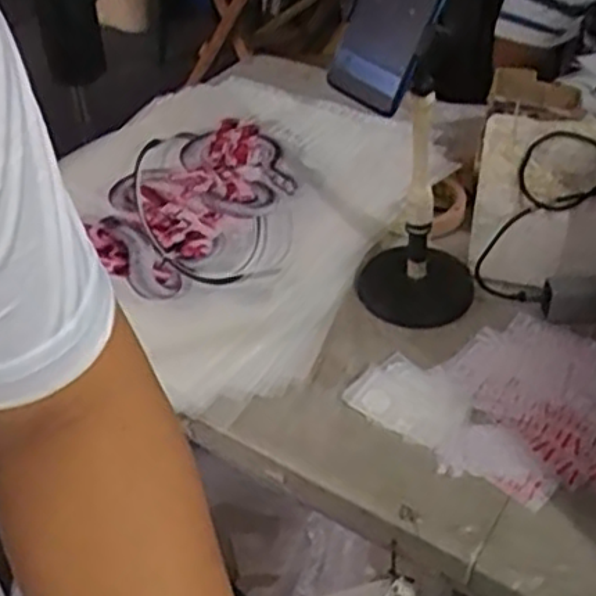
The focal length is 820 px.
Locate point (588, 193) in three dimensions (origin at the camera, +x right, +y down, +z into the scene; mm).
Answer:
(262, -94, 738)

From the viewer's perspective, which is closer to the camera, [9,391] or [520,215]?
[9,391]

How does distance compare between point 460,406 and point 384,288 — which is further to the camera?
point 384,288

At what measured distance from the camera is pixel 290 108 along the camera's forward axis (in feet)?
3.650

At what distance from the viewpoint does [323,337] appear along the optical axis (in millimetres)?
776

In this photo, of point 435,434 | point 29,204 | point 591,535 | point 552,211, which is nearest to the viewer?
point 29,204

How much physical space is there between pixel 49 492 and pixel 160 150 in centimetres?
71.2

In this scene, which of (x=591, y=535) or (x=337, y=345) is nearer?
(x=591, y=535)

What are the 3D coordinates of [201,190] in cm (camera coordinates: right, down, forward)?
(-11.1, -12.3, 93.8)

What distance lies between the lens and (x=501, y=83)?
1.003 meters

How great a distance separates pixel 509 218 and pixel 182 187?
1.237 ft

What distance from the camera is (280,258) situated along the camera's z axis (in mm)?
857

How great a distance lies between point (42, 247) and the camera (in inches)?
11.90

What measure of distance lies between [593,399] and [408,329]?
0.173 m

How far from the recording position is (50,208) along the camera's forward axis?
0.306m

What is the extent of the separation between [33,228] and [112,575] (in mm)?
140

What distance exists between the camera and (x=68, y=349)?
327mm

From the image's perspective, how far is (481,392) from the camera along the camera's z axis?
711mm

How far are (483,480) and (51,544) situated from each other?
1.281 ft

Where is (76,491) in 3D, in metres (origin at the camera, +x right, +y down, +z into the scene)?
(-0.089, 0.077, 0.335)

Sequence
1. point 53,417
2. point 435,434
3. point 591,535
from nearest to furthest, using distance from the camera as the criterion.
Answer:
point 53,417 < point 591,535 < point 435,434

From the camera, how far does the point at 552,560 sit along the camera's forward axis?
1.936 ft

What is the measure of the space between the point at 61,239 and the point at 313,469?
0.386m
